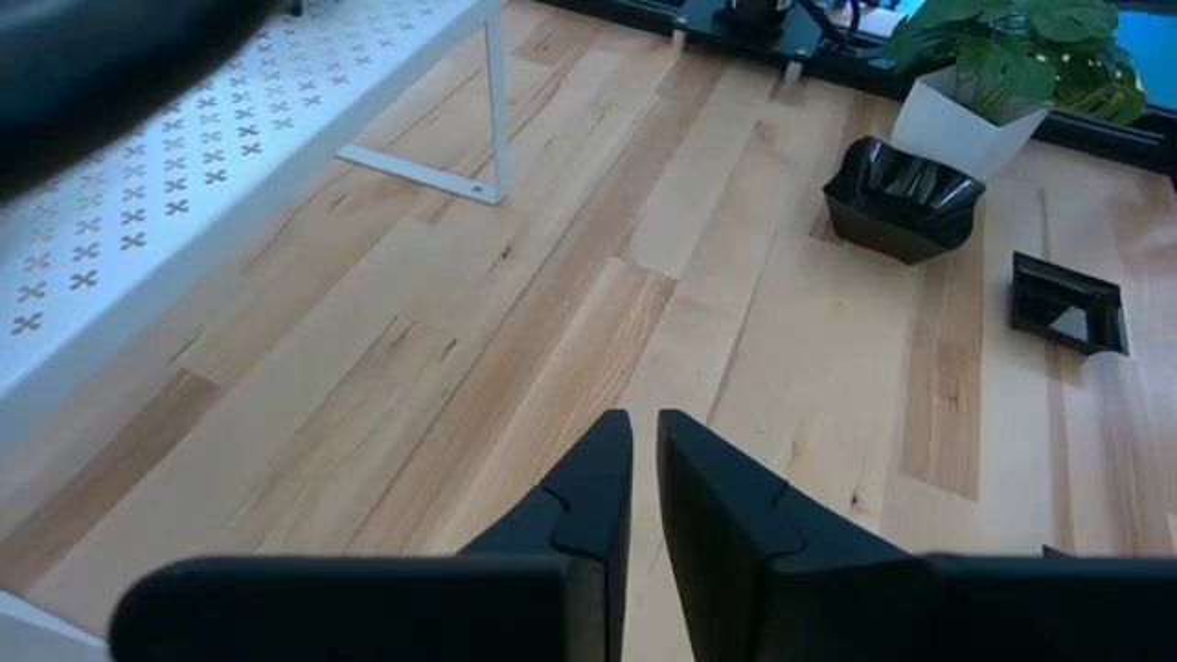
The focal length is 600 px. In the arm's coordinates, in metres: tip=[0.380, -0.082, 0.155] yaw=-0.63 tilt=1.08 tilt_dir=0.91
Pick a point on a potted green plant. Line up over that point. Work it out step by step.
Potted green plant: at (1012, 67)
Spot straight below the gripper: below the image
Error right in the image ≈ 0.244 m
Error up in the image ≈ 0.300 m
Image right, in the arm's axes = (cos(yaw), sin(yaw)) = (cos(-0.63), sin(-0.63)) = (0.808, -0.589)
Image up, in the arm's axes = (-sin(yaw), cos(yaw)) = (0.589, 0.808)
Move = error right × image right + error up × image up = 0.244 × (0.808, -0.589) + 0.300 × (0.589, 0.808) = (0.374, 0.099) m
Goal = tip + move = (0.380, -0.082) + (0.374, 0.099) = (0.754, 0.017) m
Distance to move = √(0.374² + 0.099²) = 0.387 m
Lined up to begin with (within 0.02 m)? 0.387 ≥ 0.02, so no
